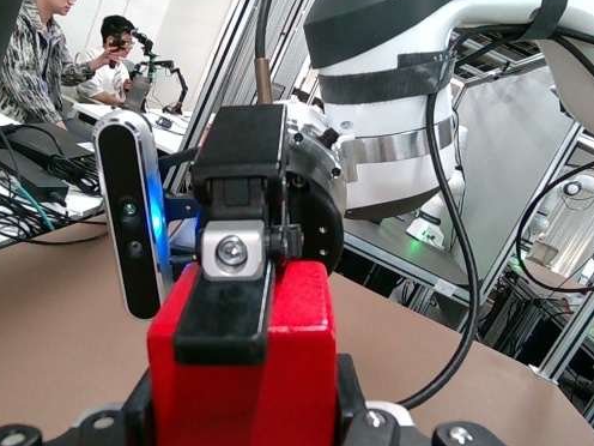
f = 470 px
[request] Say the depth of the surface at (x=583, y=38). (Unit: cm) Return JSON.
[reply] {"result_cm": 35.2}
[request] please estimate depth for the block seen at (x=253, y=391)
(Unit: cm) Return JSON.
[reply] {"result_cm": 11.7}
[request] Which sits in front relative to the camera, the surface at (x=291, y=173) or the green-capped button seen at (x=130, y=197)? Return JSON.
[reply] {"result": null}
